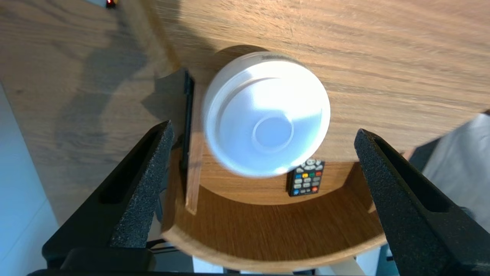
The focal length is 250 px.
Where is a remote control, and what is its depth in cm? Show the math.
Location: (305, 175)
Opposite edges: (288, 174), (320, 181)
Apparent size = √((320 - 288)² + (181 - 174)²) = 33 px
Real size ≈ 5.2 cm
Distance = focal length · real size / apparent size = 250 · 5.2 / 33 = 39.4 cm
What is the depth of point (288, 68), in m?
0.154
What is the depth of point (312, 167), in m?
0.361
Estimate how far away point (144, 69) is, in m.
0.731
